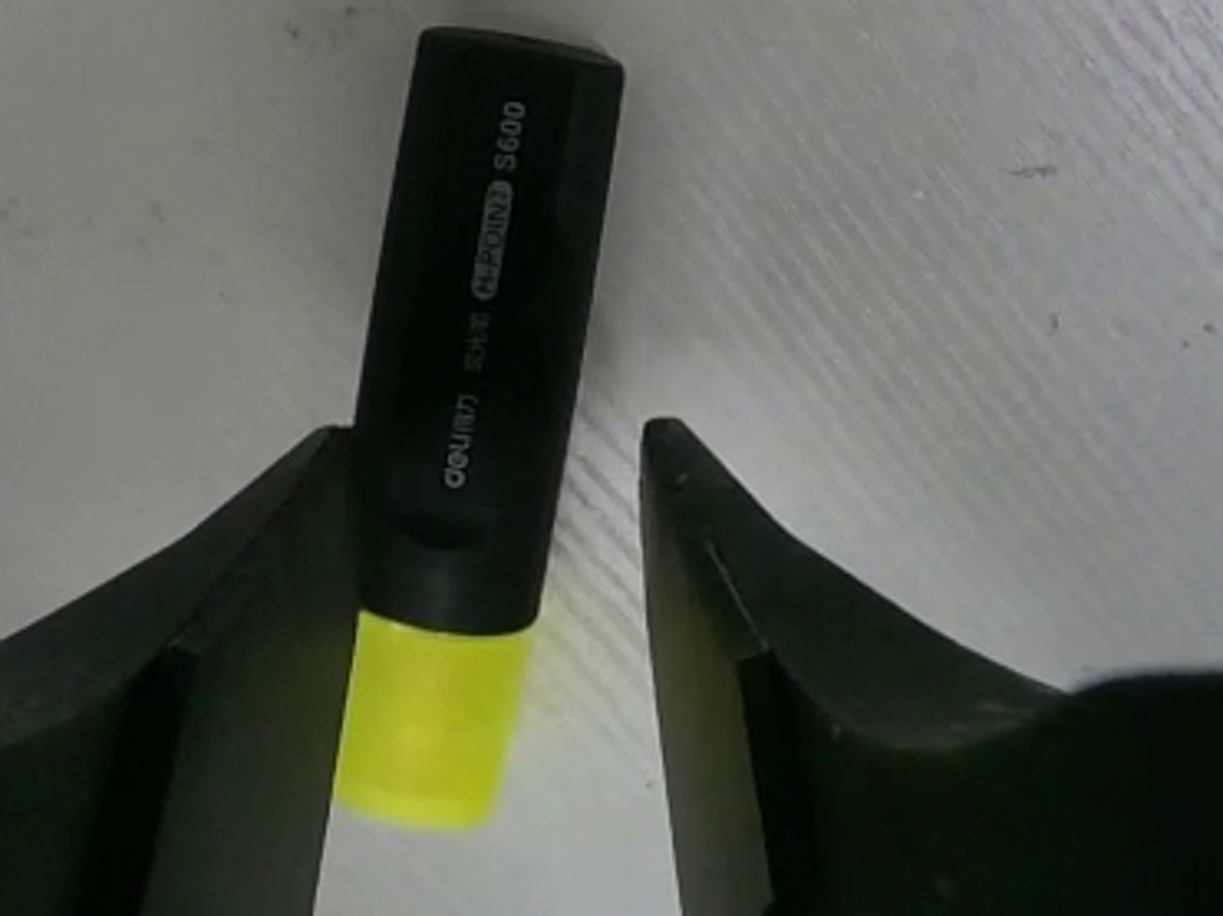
Before the grasp: does the highlighter fit within a 1 cm grip aperture? (yes/no) No.
How long is the highlighter, measured along its longest visible side? I'd guess 10 cm.
Depth reading at the highlighter? 14 cm, roughly.
